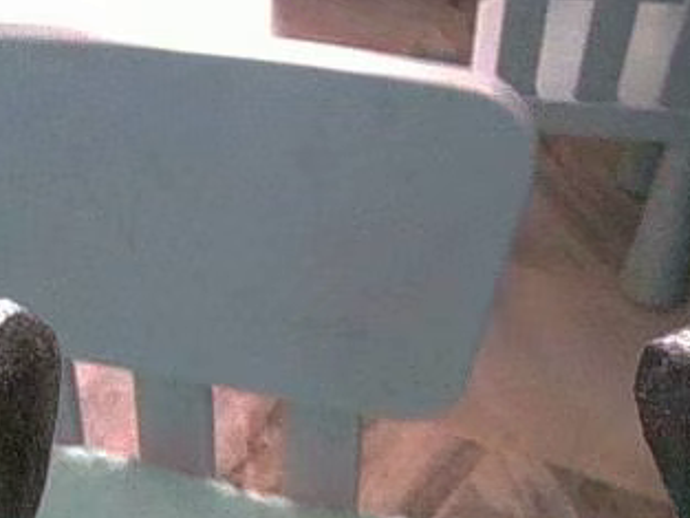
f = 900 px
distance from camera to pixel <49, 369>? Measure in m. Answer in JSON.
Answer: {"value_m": 0.097}
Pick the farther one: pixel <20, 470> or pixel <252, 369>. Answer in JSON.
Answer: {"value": "pixel <252, 369>"}
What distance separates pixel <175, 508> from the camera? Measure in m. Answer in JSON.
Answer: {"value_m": 0.461}
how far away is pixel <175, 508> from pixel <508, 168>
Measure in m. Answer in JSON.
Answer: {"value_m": 0.242}
